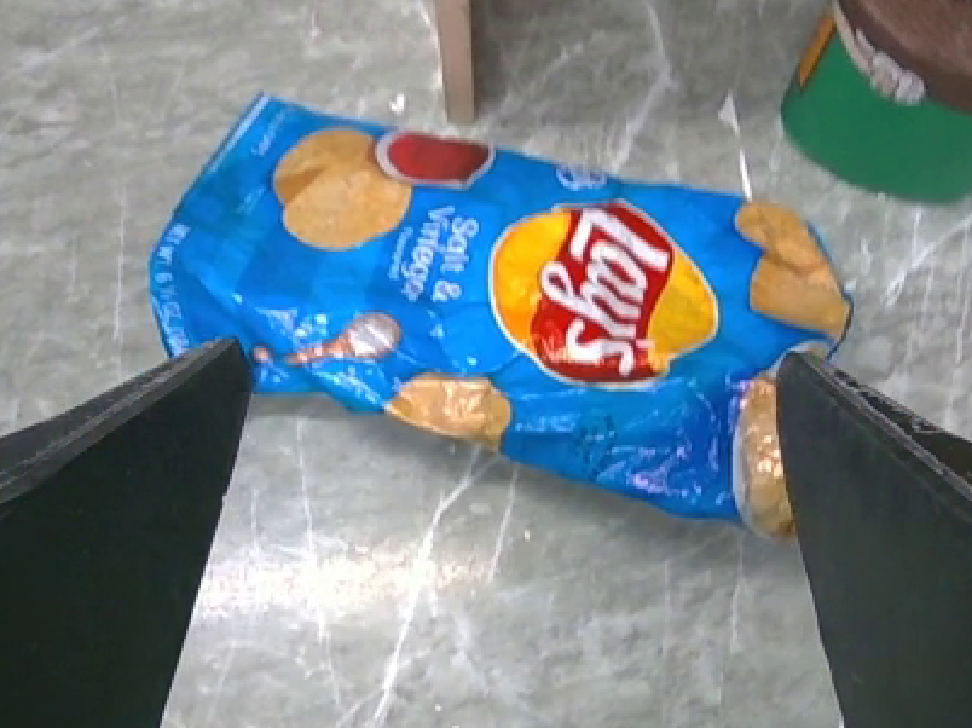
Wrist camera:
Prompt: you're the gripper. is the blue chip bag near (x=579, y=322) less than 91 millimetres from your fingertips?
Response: no

